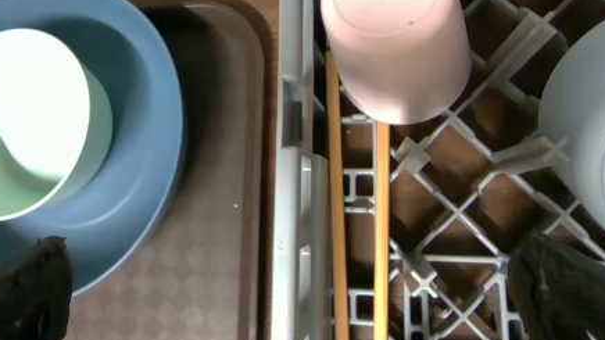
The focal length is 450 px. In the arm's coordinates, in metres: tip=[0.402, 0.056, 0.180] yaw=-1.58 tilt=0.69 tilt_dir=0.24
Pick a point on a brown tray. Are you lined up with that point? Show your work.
Brown tray: pixel (169, 310)
Spot straight below the gripper: (342, 241)
Offset right in the picture ≈ -0.111 m
Offset up in the picture ≈ -0.045 m
Picture right, in the arm's axes = (cos(yaw), sin(yaw)) = (cos(-1.58), sin(-1.58)) = (-0.009, -1.000)
Picture up, in the arm's axes = (-sin(yaw), cos(yaw)) = (1.000, -0.009)
Move = offset right · picture right + offset up · picture up = -0.111 · (-0.009, -1.000) + (-0.045) · (1.000, -0.009) = (-0.044, 0.111) m
New position = tip + move = (0.402, 0.056) + (-0.044, 0.111) = (0.358, 0.167) m
Distance to move = √((-0.044)² + 0.111²) = 0.119 m
Lined up (within 0.02 m)? 0.119 ≥ 0.02, so no
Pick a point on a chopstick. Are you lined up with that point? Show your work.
Chopstick: pixel (333, 92)
Spot straight below the gripper: (342, 241)
Offset right in the picture ≈ -0.004 m
Offset up in the picture ≈ 0.086 m
Picture right, in the arm's axes = (cos(yaw), sin(yaw)) = (cos(-1.58), sin(-1.58)) = (-0.009, -1.000)
Picture up, in the arm's axes = (-sin(yaw), cos(yaw)) = (1.000, -0.009)
Move = offset right · picture right + offset up · picture up = -0.004 · (-0.009, -1.000) + 0.086 · (1.000, -0.009) = (0.086, 0.003) m
New position = tip + move = (0.402, 0.056) + (0.086, 0.003) = (0.488, 0.059) m
Distance to move = √(0.086² + 0.003²) = 0.086 m
Lined up (within 0.02 m)? 0.086 ≥ 0.02, so no
